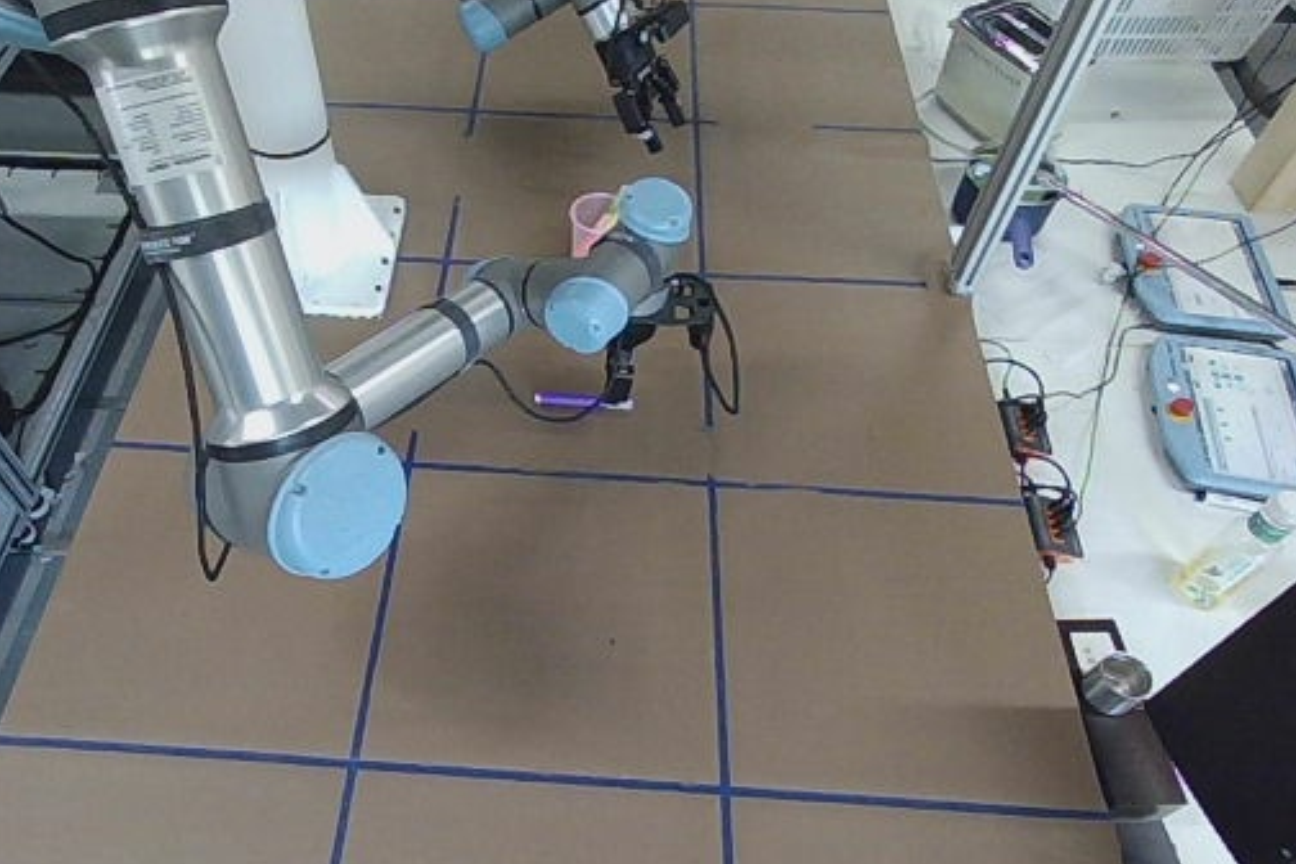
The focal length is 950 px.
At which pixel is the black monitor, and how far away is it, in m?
(1263, 729), 0.856 m
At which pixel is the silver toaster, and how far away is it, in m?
(993, 50), 1.745 m
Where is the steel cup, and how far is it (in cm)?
(1117, 685), 108.4 cm
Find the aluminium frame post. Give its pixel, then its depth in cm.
(1058, 104), 117.0 cm
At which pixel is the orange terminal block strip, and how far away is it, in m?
(1050, 513), 1.293 m
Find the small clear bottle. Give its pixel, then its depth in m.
(1209, 572), 1.208 m
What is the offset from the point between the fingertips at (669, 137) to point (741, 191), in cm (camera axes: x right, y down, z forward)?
14.1, 3.5, 14.4
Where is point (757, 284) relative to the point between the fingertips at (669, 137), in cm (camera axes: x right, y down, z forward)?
13.7, 21.7, 2.1
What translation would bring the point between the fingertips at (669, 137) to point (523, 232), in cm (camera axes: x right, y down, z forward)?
-22.3, 12.0, 8.4
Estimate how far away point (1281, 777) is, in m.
0.849
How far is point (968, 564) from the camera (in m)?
1.168
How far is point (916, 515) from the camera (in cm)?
121.1
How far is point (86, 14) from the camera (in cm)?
56.8
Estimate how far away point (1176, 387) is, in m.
1.434
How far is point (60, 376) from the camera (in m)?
2.303
